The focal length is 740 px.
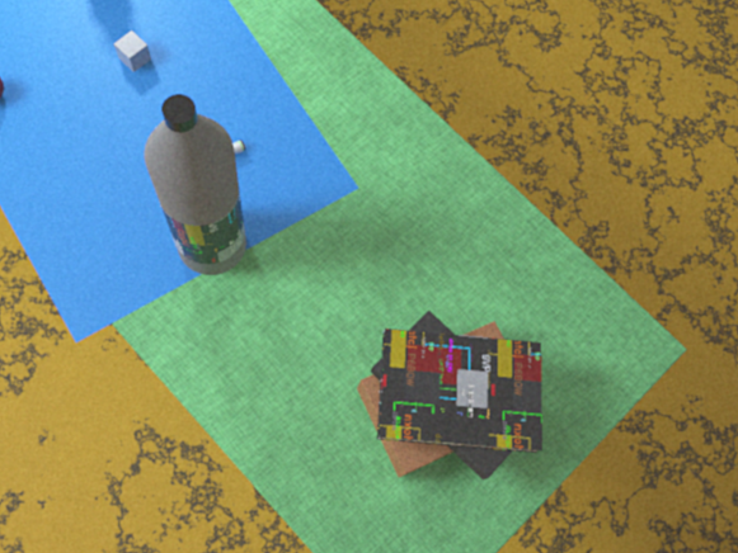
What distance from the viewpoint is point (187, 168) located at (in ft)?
2.270

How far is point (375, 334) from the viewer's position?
0.925 meters

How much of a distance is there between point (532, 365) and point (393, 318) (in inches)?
7.57

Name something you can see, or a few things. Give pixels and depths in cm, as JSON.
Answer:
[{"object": "book", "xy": [460, 391], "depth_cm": 80.7}, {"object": "bottle", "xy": [197, 187], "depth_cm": 70.8}, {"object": "block", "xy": [132, 51], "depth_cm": 99.0}]

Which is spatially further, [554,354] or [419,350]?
[554,354]

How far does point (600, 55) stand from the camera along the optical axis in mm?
2115

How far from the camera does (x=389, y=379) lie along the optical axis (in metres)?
0.803

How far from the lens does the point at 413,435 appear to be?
0.785 meters

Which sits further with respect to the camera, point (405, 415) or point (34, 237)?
point (34, 237)

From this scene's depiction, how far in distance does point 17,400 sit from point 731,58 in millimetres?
2097

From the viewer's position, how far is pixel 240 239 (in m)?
0.889

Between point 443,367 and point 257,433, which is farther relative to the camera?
point 257,433

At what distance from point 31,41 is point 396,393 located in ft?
2.323

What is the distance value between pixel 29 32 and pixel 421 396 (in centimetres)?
74.1

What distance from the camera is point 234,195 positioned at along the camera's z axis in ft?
2.559

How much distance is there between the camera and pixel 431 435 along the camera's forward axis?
78.7 centimetres

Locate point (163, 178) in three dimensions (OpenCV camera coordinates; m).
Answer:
(-0.198, -0.095, 0.704)

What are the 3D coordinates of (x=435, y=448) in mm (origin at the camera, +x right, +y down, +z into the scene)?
(75, 195, 830)
